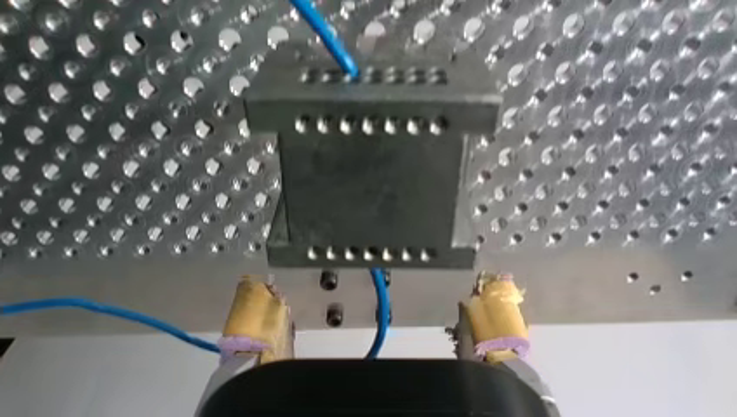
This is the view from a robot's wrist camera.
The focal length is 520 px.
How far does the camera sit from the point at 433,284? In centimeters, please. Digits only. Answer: 30.0
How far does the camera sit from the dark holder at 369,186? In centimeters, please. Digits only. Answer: 10.7
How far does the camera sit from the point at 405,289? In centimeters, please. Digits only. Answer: 30.3
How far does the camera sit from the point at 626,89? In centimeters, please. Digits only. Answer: 23.1
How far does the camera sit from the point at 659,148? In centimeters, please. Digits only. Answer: 24.8
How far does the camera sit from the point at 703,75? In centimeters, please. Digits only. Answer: 22.7
